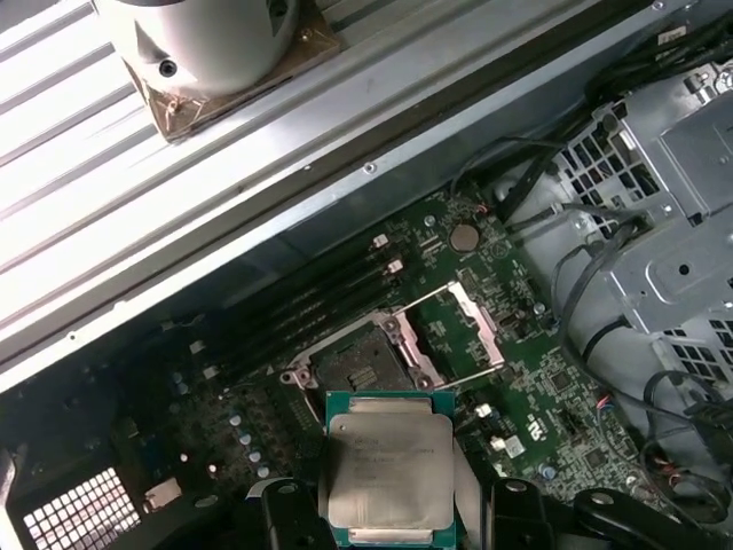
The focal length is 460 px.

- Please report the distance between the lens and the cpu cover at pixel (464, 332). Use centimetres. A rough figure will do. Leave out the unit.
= 33
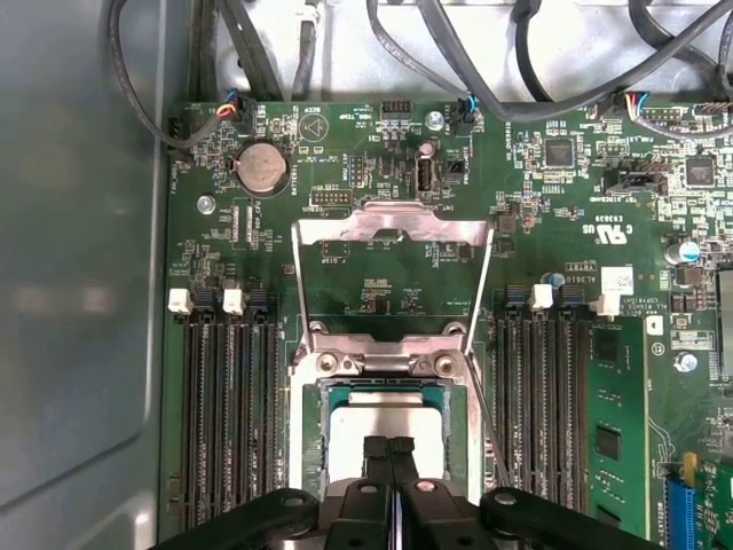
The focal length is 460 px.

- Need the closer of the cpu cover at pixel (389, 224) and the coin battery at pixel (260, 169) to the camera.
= cpu cover
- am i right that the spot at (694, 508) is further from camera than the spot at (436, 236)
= Yes
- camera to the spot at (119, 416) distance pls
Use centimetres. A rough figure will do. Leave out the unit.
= 16
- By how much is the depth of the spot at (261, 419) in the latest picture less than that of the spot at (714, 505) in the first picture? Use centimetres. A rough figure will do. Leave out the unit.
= 13
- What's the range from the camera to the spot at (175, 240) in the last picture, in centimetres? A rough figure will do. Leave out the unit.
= 19
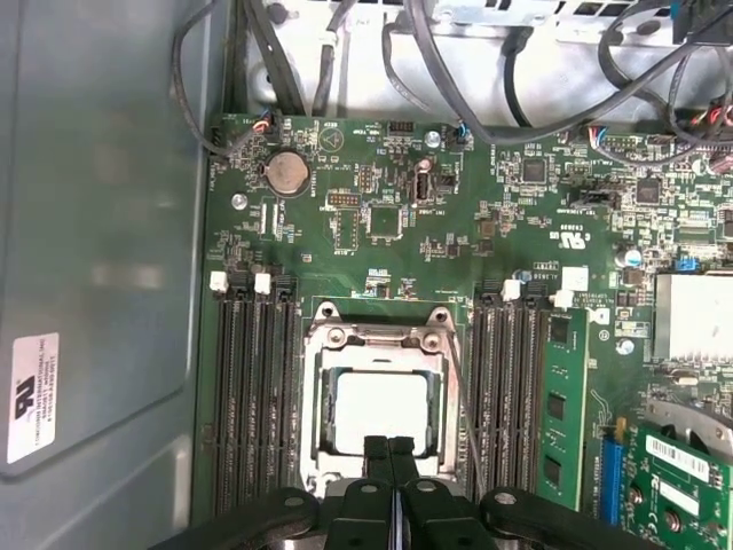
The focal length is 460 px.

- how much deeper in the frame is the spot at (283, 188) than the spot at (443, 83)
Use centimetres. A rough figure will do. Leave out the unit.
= 4
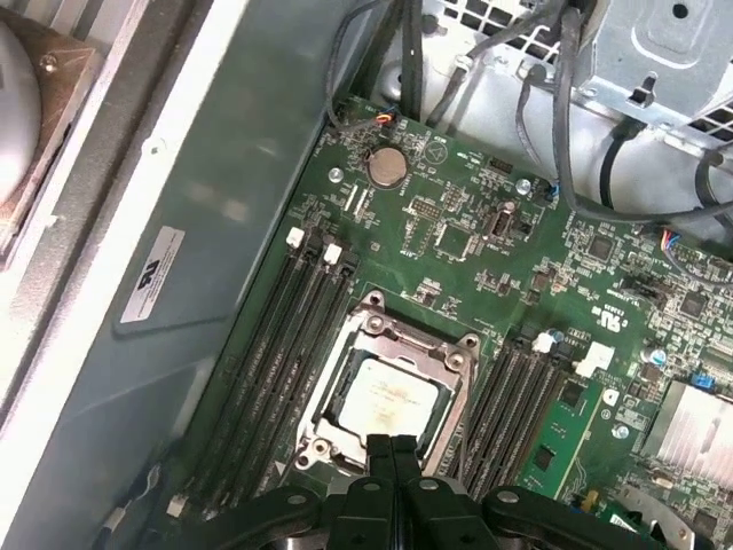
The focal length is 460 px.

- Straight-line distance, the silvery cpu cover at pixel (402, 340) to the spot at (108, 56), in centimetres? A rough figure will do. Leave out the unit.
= 24
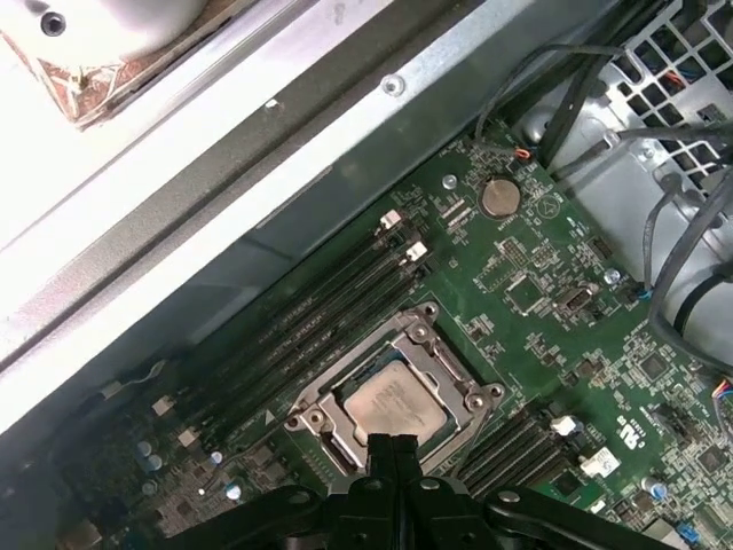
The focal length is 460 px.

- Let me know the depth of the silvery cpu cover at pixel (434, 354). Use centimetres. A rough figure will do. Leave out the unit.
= 24
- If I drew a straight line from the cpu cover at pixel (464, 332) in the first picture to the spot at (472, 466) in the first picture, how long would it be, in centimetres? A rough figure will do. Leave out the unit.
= 20
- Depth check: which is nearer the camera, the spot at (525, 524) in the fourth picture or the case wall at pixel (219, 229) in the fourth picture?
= spot at (525, 524) in the fourth picture
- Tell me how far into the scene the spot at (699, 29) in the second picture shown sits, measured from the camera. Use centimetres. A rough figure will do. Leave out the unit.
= 17
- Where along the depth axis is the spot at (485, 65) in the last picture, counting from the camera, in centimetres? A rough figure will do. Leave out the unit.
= 17
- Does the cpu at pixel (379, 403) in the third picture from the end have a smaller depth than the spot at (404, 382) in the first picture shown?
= Yes
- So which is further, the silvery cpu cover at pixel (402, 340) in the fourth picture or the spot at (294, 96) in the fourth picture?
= silvery cpu cover at pixel (402, 340) in the fourth picture
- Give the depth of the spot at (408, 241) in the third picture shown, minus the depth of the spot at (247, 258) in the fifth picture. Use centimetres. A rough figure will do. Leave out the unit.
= 6
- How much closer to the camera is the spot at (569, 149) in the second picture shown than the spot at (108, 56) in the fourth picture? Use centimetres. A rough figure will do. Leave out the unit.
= 8
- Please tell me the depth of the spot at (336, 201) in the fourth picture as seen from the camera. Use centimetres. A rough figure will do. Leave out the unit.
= 24
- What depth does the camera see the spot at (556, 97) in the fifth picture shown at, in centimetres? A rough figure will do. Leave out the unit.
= 26
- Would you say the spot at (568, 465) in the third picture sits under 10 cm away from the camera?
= No
